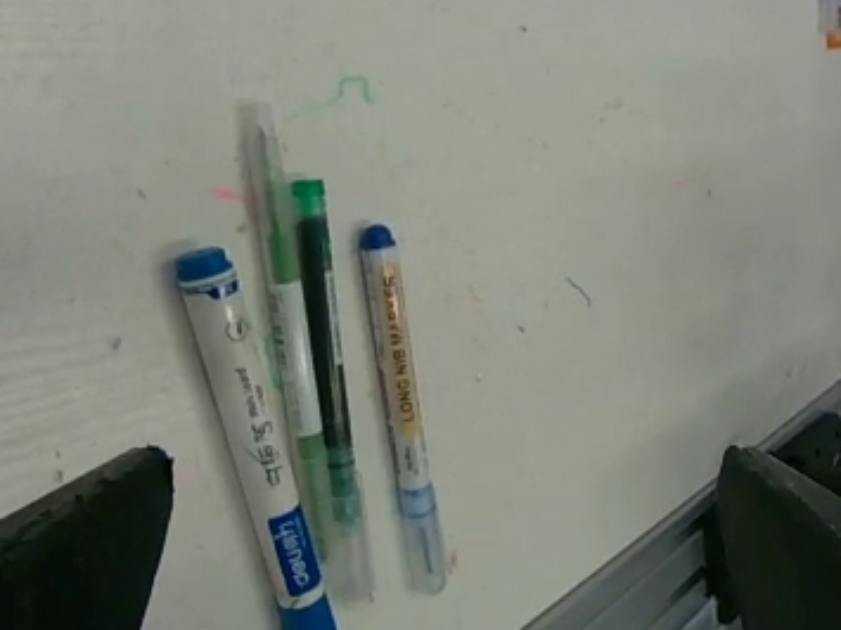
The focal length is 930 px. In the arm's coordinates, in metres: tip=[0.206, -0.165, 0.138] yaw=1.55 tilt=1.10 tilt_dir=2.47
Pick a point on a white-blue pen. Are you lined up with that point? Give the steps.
White-blue pen: at (261, 455)
Spot straight below the gripper: (69, 376)
Error right in the image ≈ 0.050 m
Error up in the image ≈ -0.027 m
Image right, in the arm's axes = (cos(yaw), sin(yaw)) = (cos(1.55), sin(1.55)) = (0.021, 1.000)
Image up, in the arm's axes = (-sin(yaw), cos(yaw)) = (-1.000, 0.021)
Move = error right × image right + error up × image up = 0.050 × (0.021, 1.000) + (-0.027) × (-1.000, 0.021) = (0.028, 0.049) m
Target = tip + move = (0.206, -0.165) + (0.028, 0.049) = (0.234, -0.116) m
Length of the move = √(0.028² + 0.049²) = 0.056 m
Lined up (within 0.02 m)? 0.056 ≥ 0.02, so no
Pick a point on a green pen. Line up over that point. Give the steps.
Green pen: at (323, 344)
Spot straight below the gripper: (69, 376)
Error right in the image ≈ 0.077 m
Error up in the image ≈ 0.003 m
Image right, in the arm's axes = (cos(yaw), sin(yaw)) = (cos(1.55), sin(1.55)) = (0.021, 1.000)
Image up, in the arm's axes = (-sin(yaw), cos(yaw)) = (-1.000, 0.021)
Move = error right × image right + error up × image up = 0.077 × (0.021, 1.000) + 0.003 × (-1.000, 0.021) = (-0.001, 0.077) m
Target = tip + move = (0.206, -0.165) + (-0.001, 0.077) = (0.205, -0.088) m
Length of the move = √((-0.001)² + 0.077²) = 0.077 m
Lined up already (within 0.02 m)? 0.077 ≥ 0.02, so no
